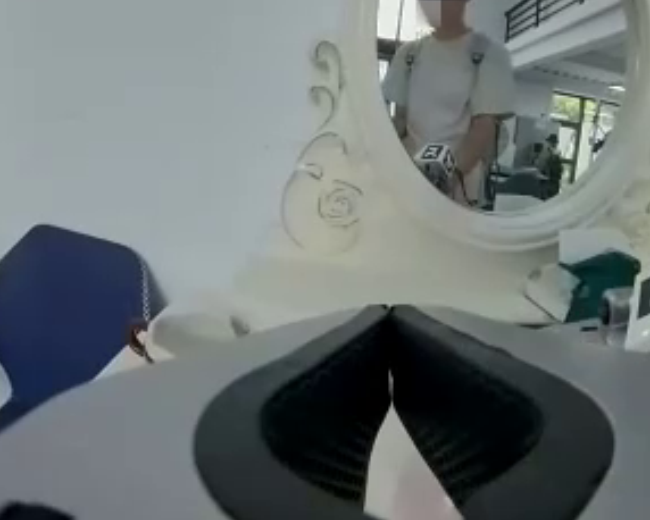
Prompt: Please tell me the depth of the spot at (603,66) as seen from the camera.
Response: The spot at (603,66) is at a depth of 38.2 centimetres.

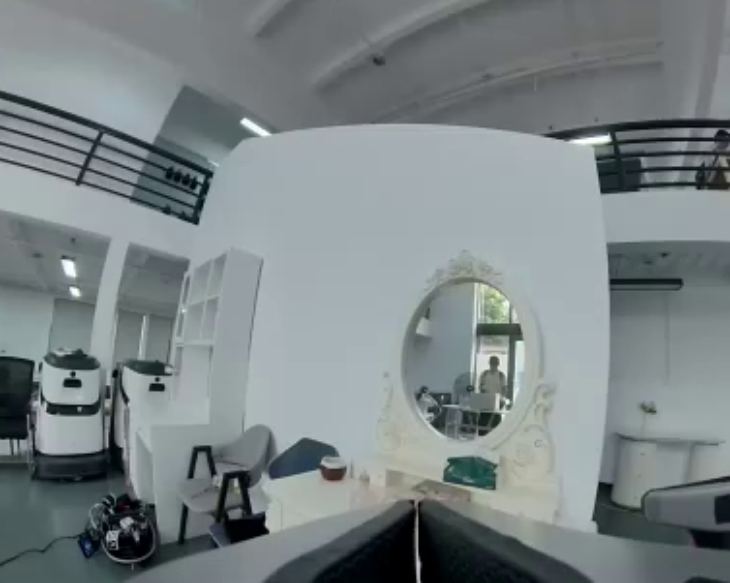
Prompt: Please tell me the depth of the spot at (626,405) as seen from the camera.
Response: The spot at (626,405) is at a depth of 205.3 centimetres.

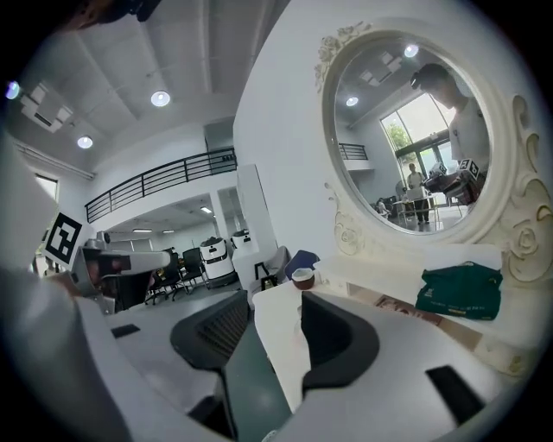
Prompt: Please tell me the depth of the spot at (158,198) as seen from the camera.
Response: The spot at (158,198) is at a depth of 277.5 centimetres.

